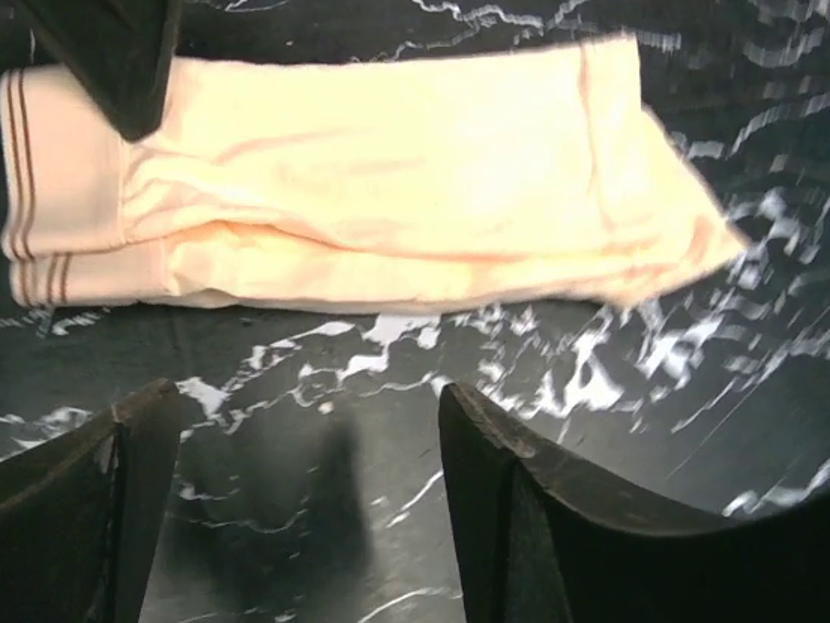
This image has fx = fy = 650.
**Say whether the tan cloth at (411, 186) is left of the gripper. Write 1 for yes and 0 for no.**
0

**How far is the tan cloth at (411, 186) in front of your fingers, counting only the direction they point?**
about 0.092 metres

